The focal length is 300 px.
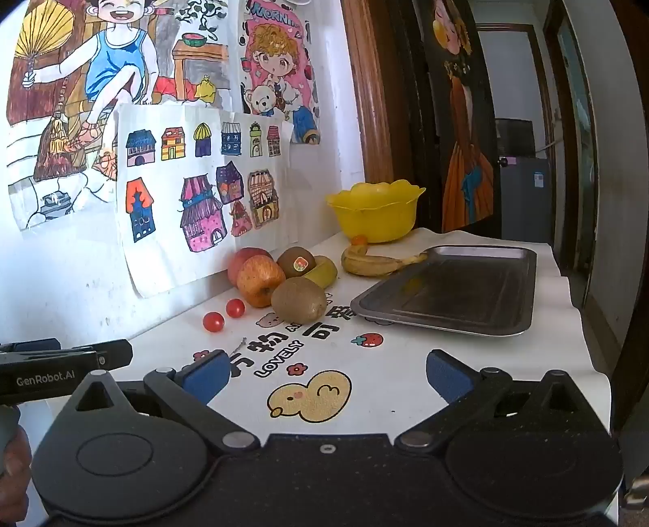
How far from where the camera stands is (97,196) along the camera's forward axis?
0.915ft

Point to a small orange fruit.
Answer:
[358,240]

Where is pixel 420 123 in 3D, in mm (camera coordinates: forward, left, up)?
(848, -301, 501)

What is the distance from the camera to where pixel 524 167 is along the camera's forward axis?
60.97 inches

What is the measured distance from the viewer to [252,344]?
31.3cm

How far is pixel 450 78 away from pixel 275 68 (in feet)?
2.655

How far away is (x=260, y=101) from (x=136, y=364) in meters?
0.492

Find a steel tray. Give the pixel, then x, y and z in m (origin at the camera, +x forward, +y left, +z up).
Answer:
(450, 292), at (0.370, -0.159, -0.017)

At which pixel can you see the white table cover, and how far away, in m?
[324,365], 0.268 m

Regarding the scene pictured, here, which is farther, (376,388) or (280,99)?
(280,99)

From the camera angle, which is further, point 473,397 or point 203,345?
point 203,345

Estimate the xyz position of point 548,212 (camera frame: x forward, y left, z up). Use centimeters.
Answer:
(159.8, -148.1, 44.5)

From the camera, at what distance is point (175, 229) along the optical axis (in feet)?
1.257

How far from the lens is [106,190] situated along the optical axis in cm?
28.6

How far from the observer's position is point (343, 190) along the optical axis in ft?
2.381

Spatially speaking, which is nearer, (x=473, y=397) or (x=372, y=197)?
(x=473, y=397)

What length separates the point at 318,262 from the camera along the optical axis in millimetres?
467

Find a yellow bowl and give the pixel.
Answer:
[375,215]

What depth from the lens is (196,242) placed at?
417 mm

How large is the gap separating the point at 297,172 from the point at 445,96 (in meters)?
0.749

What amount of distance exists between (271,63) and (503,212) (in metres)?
1.693

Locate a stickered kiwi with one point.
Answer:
[296,262]
